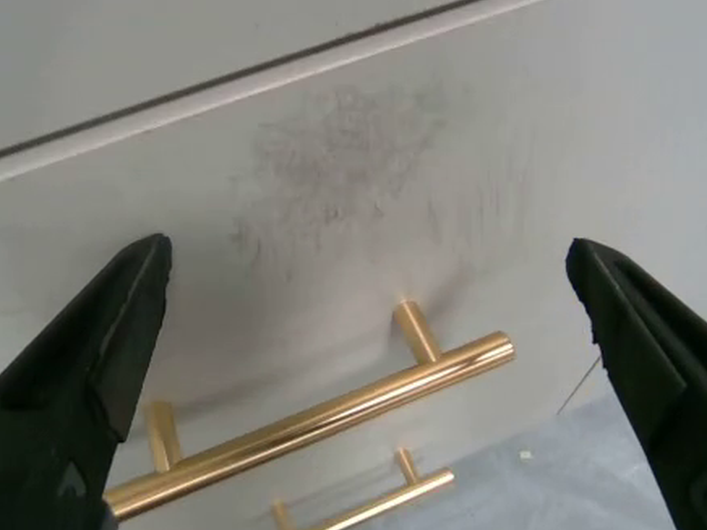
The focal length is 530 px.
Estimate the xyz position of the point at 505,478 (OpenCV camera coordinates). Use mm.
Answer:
(170, 241, 602)

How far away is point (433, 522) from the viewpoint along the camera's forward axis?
1.902 feet

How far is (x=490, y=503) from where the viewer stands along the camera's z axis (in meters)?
0.591

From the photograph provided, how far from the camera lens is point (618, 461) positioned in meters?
0.598

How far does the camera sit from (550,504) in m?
0.583

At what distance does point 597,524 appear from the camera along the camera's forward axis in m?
0.568

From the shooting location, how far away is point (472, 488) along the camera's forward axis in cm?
60.0

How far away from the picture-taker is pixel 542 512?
22.81 inches

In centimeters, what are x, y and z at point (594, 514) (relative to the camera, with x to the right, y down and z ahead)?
(25.7, 26.7, 57.3)

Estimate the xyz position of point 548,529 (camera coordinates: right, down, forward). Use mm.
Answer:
(208, 282, 570)

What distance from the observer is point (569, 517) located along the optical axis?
0.574 metres

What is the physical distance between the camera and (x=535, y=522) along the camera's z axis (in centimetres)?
57.5
